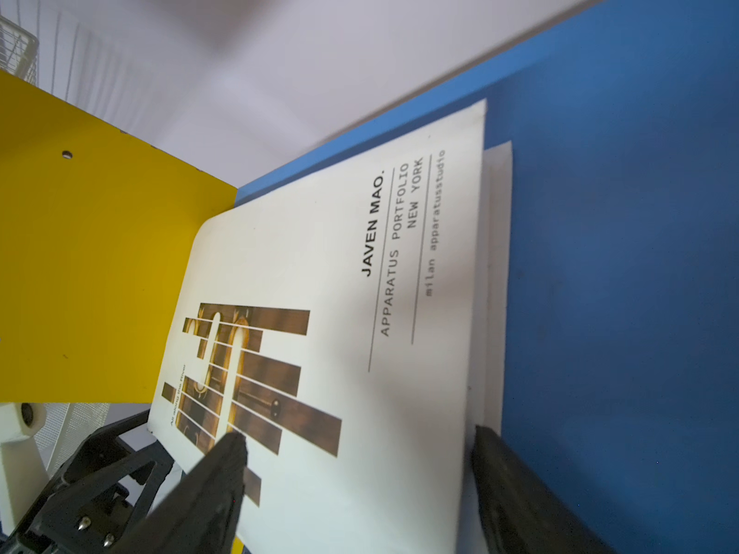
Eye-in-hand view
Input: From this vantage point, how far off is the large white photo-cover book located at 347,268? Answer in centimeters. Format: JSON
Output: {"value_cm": 13.2}
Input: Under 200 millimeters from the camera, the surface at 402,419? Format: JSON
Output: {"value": true}
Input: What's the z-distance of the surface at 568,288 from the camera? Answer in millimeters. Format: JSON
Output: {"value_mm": 104}
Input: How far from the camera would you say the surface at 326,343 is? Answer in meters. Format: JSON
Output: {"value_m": 0.131}
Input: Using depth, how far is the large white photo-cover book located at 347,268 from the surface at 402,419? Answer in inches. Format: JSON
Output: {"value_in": 2.3}
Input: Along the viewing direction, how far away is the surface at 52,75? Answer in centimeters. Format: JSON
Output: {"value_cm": 31.1}
